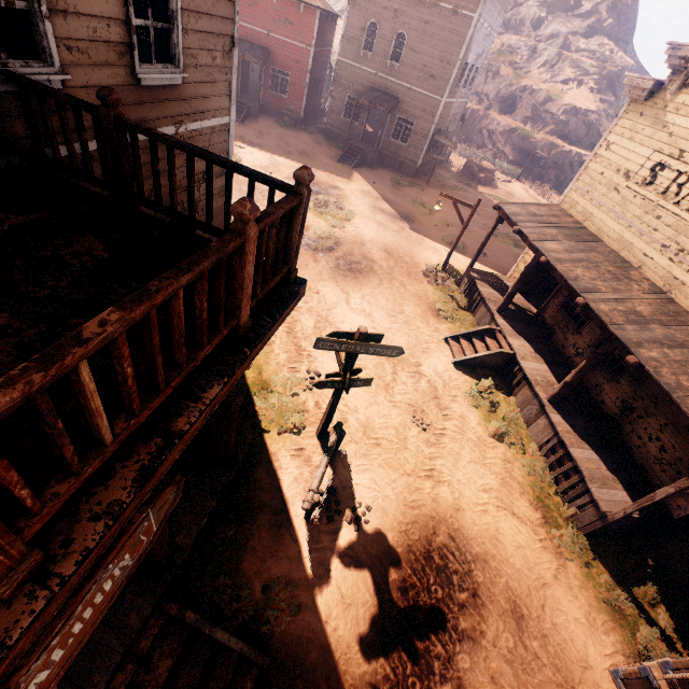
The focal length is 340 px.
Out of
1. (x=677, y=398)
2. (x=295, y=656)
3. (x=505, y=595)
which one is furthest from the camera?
(x=505, y=595)

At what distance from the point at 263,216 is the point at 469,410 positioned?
29.6ft

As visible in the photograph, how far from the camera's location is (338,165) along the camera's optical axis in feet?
75.5

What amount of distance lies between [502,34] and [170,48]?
5793 cm

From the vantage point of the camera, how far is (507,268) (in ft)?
60.1

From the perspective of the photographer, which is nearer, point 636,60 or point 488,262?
point 488,262

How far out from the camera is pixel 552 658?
6.12 metres

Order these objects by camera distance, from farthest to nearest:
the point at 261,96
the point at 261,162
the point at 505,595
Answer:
the point at 261,96 → the point at 261,162 → the point at 505,595

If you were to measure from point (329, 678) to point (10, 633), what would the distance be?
5.50 m

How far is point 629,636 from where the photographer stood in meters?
6.71

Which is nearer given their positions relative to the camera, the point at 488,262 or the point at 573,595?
the point at 573,595

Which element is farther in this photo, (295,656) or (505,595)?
(505,595)

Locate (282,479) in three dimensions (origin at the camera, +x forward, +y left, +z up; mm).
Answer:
(7082, 1273, -2777)

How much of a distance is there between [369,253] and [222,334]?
13.5 m

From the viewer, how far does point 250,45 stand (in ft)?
76.1

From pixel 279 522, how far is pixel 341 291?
816cm

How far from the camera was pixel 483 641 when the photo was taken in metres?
6.03

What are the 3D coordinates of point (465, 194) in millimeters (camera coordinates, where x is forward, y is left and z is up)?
(26062, -9163, 11362)

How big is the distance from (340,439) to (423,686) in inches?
160

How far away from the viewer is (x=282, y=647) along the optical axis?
526 cm

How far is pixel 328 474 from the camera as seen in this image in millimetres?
7434

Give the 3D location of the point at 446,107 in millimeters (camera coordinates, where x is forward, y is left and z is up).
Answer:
(23031, -6801, 15870)

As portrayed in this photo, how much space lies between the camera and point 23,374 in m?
1.20
